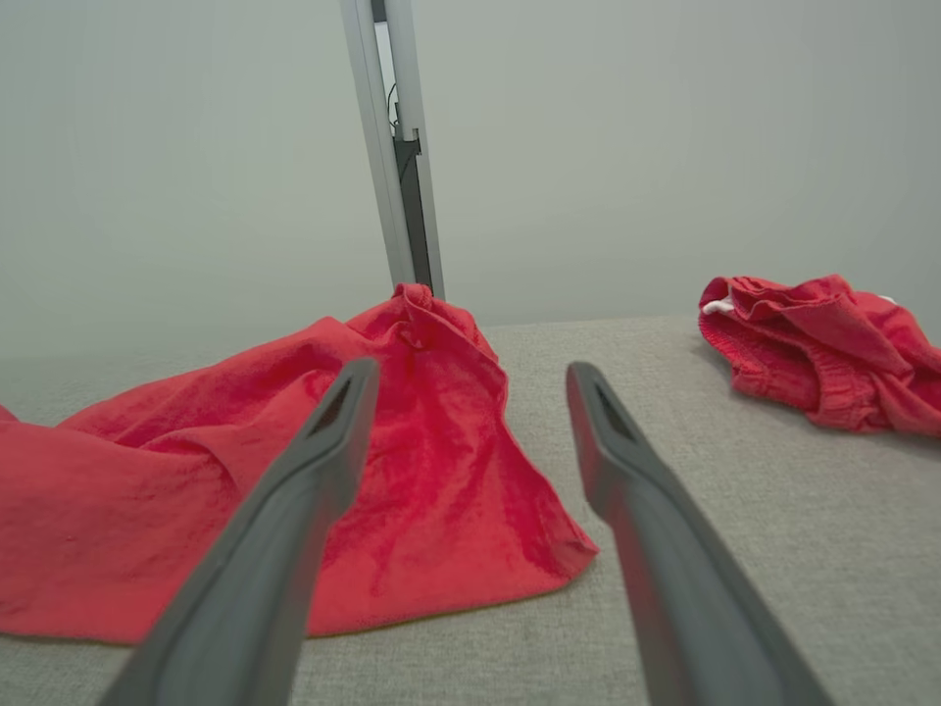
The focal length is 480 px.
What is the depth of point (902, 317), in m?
0.241
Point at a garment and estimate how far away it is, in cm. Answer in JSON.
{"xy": [825, 349], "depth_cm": 25.2}
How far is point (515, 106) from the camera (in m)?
0.622
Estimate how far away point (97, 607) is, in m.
0.178
